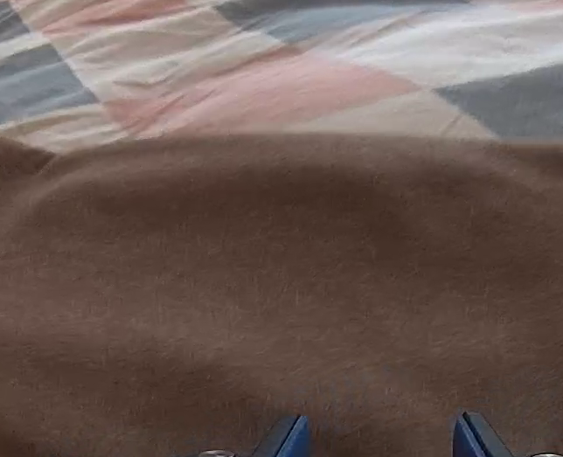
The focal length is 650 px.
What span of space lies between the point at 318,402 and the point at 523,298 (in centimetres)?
7.6

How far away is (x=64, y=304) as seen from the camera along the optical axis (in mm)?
258

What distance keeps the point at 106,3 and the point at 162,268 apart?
0.454 metres

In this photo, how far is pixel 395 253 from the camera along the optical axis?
231mm

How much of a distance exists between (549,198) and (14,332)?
219 mm

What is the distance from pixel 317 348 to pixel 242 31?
1.087 ft

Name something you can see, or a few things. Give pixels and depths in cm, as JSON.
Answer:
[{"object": "cloth", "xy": [289, 284], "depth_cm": 23.5}]

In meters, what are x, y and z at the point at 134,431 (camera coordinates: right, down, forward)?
(-0.050, 0.066, 0.207)

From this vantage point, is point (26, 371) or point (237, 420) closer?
point (237, 420)

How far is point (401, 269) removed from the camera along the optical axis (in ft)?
0.742

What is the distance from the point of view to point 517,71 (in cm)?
32.4

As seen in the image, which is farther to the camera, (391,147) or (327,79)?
(327,79)

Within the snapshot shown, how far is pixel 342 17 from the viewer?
45.0 centimetres

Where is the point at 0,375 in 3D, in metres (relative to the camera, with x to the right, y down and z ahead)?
(-0.113, 0.055, 0.239)

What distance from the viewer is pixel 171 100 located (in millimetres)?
440

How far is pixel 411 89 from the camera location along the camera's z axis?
0.334 meters

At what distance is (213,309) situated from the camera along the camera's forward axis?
0.234 m

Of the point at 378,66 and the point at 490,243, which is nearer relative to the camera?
the point at 490,243
